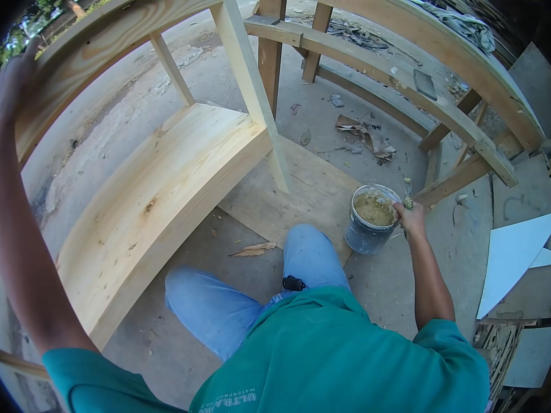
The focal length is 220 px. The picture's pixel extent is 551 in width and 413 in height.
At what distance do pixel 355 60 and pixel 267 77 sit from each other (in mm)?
380

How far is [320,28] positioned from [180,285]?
3.976 ft

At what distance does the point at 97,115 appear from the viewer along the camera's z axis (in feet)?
3.386

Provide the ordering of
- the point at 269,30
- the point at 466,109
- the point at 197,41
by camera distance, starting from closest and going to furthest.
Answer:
the point at 269,30
the point at 466,109
the point at 197,41

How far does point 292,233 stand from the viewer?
711 mm

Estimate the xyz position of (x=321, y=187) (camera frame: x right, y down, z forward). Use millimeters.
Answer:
(198, -80, 903)

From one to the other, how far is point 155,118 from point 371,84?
4.617 feet

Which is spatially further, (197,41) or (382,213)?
(197,41)

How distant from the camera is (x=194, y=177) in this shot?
1.449 feet

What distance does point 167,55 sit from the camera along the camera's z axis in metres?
0.501

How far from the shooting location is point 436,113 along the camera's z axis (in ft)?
1.300

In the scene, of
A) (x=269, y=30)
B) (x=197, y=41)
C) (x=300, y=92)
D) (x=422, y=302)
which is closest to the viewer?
(x=422, y=302)

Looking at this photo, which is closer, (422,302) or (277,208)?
(422,302)

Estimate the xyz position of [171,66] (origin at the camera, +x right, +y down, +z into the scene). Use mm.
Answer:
(-348, -463, 539)

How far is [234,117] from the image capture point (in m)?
0.542

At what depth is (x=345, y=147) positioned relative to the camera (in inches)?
39.23

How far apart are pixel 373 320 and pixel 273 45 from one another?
1.105 meters

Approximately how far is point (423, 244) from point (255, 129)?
466 millimetres

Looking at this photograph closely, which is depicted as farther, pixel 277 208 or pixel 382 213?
pixel 277 208

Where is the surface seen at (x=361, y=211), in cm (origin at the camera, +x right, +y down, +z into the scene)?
(31.1, 1.9, 73.1)

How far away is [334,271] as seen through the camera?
568 millimetres

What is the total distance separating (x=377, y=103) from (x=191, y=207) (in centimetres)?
127.7

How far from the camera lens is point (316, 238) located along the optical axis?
26.22 inches
